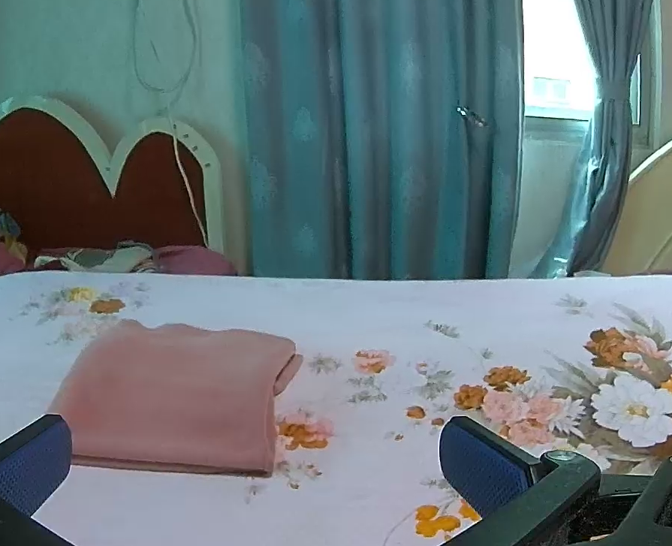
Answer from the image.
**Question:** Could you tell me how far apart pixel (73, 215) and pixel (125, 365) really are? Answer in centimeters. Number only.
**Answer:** 145

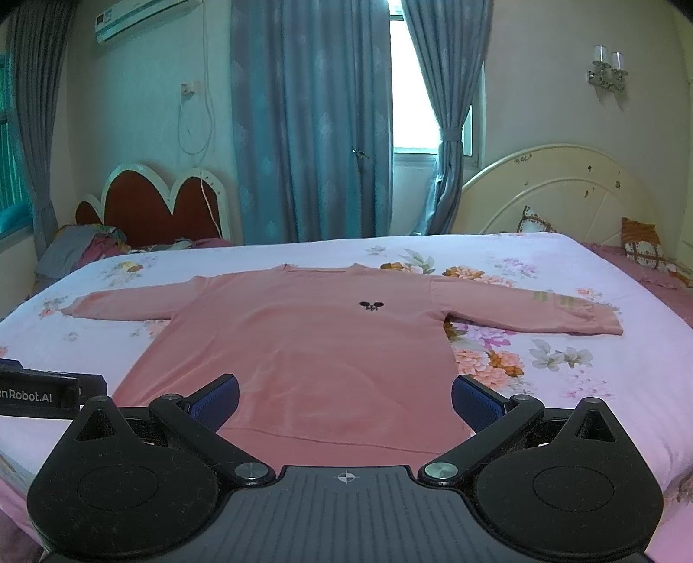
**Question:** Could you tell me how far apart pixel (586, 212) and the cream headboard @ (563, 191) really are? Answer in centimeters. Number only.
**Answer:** 23

